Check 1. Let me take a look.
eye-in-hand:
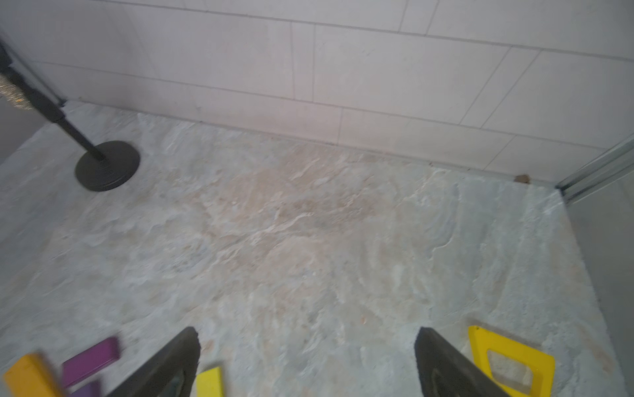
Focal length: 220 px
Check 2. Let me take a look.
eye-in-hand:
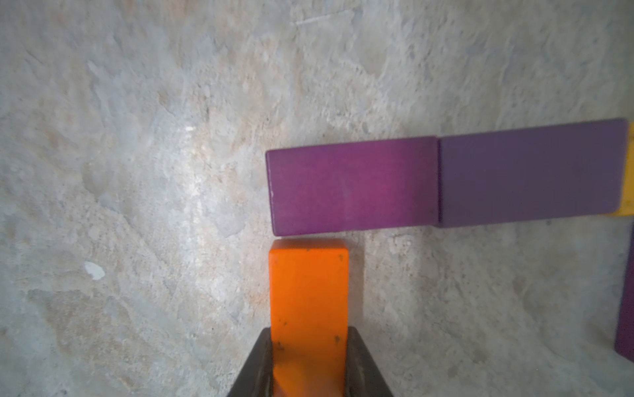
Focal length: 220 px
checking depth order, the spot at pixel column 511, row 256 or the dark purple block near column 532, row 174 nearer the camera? The dark purple block near column 532, row 174.
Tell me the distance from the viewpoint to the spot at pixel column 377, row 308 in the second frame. 103 mm.
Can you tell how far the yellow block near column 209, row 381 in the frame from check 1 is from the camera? 281 mm.
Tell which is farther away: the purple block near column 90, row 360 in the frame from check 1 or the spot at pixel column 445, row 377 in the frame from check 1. The purple block near column 90, row 360 in the frame from check 1.
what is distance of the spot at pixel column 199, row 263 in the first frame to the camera 366 mm.
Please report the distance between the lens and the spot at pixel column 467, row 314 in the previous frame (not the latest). 330 mm.
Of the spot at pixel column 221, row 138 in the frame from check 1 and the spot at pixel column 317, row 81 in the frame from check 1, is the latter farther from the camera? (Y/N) N.
